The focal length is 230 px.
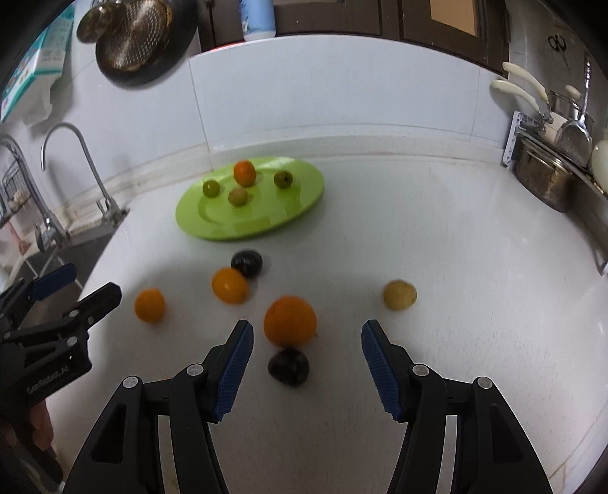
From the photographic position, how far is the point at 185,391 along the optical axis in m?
0.061

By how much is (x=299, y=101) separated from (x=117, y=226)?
0.414 m

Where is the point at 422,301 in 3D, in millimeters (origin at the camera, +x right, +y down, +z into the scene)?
(106, 37, 196)

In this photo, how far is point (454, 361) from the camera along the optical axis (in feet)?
0.500

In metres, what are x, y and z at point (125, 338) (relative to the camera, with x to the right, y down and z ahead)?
(-0.192, 0.081, 0.182)

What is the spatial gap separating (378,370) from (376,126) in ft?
1.476

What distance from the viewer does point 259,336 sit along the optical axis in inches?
7.28

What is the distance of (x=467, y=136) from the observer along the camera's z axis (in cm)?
39.7

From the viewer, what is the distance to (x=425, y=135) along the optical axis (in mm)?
398

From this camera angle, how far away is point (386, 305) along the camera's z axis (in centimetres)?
19.6

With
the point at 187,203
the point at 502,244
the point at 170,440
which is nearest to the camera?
the point at 170,440

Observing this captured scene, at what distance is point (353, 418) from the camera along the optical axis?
0.134 metres

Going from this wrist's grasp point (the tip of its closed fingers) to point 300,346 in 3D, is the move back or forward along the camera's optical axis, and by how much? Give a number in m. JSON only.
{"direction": "forward", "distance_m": 0.048}

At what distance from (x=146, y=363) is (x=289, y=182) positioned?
0.289 metres

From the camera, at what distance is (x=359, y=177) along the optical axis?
0.357m

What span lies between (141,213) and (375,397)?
1.489ft

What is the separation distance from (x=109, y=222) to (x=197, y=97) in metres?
0.298

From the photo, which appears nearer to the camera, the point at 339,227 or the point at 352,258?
the point at 352,258

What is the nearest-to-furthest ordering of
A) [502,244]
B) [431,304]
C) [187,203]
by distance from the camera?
1. [431,304]
2. [502,244]
3. [187,203]

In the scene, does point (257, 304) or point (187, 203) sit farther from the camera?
point (187, 203)

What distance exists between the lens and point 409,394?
0.064m

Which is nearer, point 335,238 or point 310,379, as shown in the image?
point 310,379

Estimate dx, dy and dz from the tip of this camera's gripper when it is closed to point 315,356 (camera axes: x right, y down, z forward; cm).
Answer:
(0.5, 3.7, 4.1)

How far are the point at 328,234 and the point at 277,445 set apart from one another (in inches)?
8.52

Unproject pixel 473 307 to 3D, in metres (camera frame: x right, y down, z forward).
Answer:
(0.162, 0.045, 0.183)

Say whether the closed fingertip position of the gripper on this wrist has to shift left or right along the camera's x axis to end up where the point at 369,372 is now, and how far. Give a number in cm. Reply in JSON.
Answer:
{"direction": "right", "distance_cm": 4.5}

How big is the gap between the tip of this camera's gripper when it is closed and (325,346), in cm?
5.7
